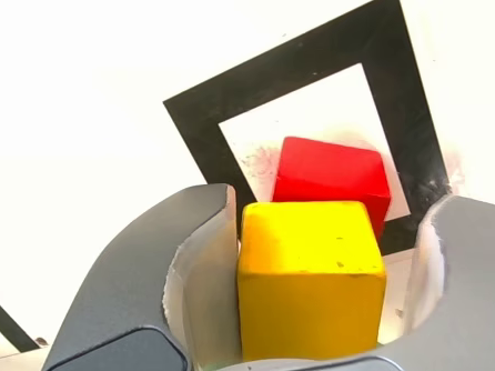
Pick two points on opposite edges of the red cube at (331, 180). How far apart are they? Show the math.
Physical size ≈ 4.1 cm
Edge pixels: (277, 166), (390, 197)
Size in pixels = √((390 - 277)² + (197 - 166)²) = 117 px
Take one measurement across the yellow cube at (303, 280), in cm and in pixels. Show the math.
Physical size ≈ 3.8 cm
Edge pixels: (237, 281), (385, 279)
Size in pixels = √((385 - 237)² + (281 - 279)²) = 148 px
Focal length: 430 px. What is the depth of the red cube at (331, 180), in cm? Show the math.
Depth = focal length · physical size / size in pixels = 430 · 4.1 / 117 = 15.1 cm
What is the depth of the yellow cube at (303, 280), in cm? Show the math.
Depth = focal length · physical size / size in pixels = 430 · 3.8 / 148 = 11.0 cm
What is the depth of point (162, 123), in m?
0.189
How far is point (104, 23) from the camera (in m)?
0.171
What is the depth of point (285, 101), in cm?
17.5
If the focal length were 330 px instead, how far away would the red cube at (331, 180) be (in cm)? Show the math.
Depth = focal length · physical size / size in pixels = 330 · 4.1 / 117 = 11.6 cm
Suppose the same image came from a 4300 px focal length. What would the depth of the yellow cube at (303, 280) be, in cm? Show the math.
Depth = focal length · physical size / size in pixels = 4300 · 3.8 / 148 = 110.4 cm
